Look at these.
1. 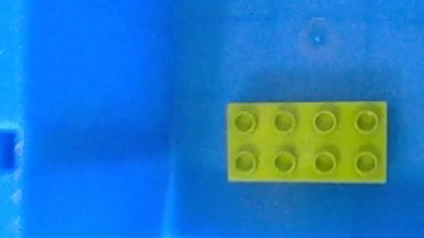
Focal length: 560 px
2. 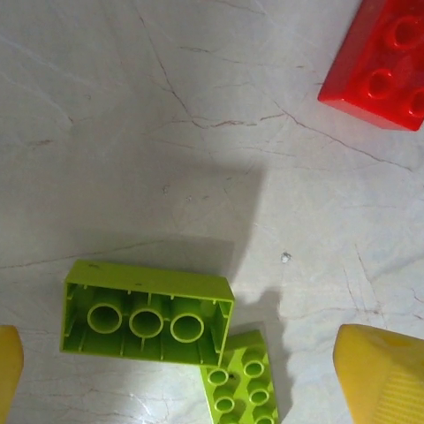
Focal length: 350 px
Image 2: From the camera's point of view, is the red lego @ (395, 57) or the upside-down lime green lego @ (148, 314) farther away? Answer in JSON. {"answer": "upside-down lime green lego"}
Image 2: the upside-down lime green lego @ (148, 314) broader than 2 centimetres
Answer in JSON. {"answer": true}
